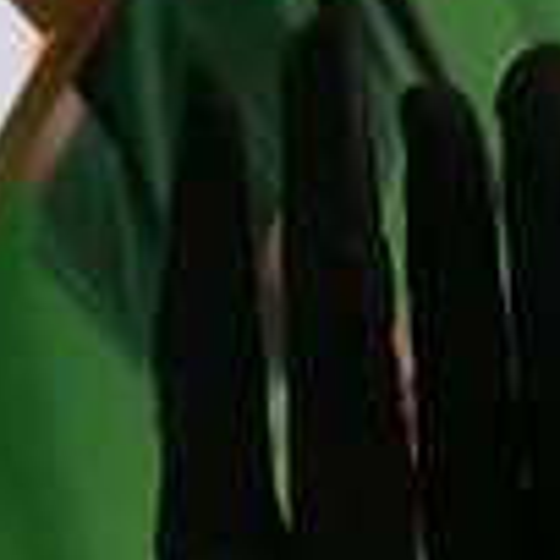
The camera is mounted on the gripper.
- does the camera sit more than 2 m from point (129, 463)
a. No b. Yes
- a
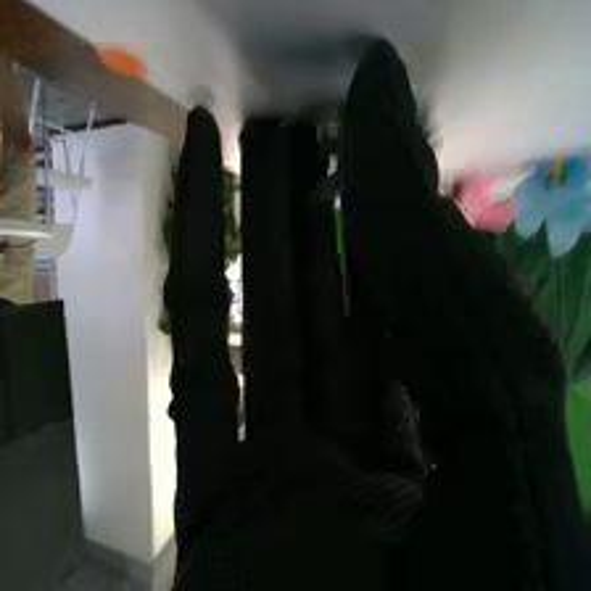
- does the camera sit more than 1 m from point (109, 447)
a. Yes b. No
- a
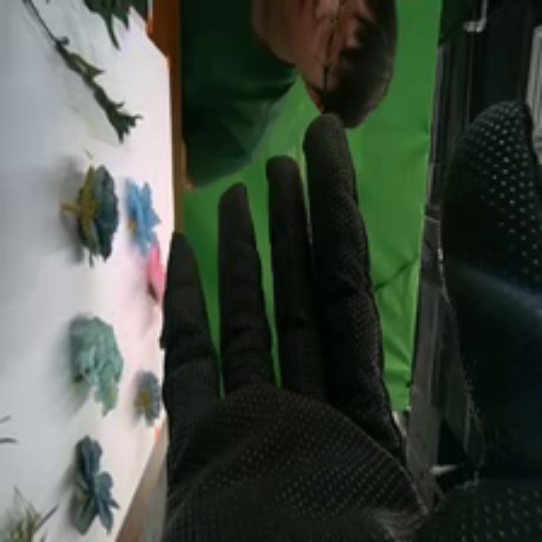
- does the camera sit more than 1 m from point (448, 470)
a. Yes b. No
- a
